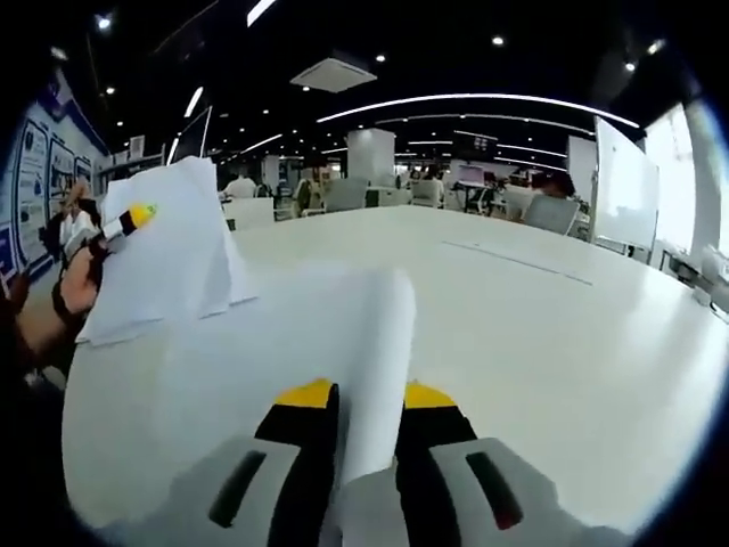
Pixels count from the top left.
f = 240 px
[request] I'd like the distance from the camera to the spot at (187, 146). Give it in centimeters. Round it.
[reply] 58 cm from the camera.
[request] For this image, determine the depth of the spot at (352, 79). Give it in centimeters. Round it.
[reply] About 259 cm from the camera.
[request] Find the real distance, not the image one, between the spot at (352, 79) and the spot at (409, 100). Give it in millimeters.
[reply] Close to 1428 mm.
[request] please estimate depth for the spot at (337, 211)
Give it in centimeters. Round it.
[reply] It's roughly 251 cm from the lens.
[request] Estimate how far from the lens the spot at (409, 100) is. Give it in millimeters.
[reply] I'd say 3519 mm.
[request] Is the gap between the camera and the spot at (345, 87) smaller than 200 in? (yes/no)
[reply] Yes.
